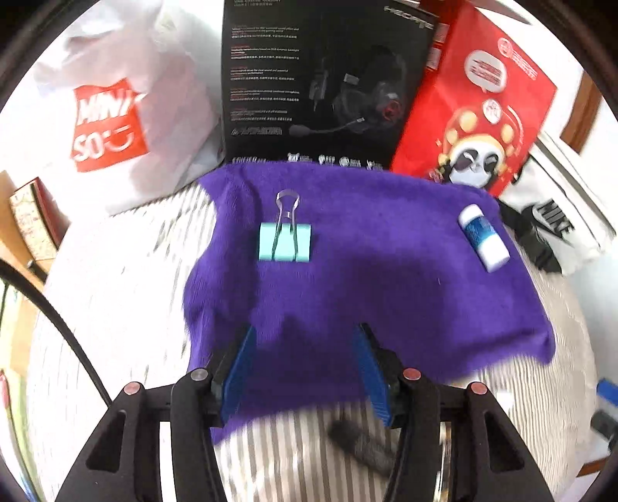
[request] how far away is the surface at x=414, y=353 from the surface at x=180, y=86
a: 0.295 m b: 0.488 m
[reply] a
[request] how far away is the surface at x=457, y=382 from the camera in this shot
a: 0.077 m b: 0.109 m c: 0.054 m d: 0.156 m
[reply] d
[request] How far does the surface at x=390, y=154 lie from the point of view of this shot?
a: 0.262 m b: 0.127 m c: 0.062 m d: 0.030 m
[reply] a
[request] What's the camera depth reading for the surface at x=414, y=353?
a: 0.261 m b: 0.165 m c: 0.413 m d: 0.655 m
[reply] b
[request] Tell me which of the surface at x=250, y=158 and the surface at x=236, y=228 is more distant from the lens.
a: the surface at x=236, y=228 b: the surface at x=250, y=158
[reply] b
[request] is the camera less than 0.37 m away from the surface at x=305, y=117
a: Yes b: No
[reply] a
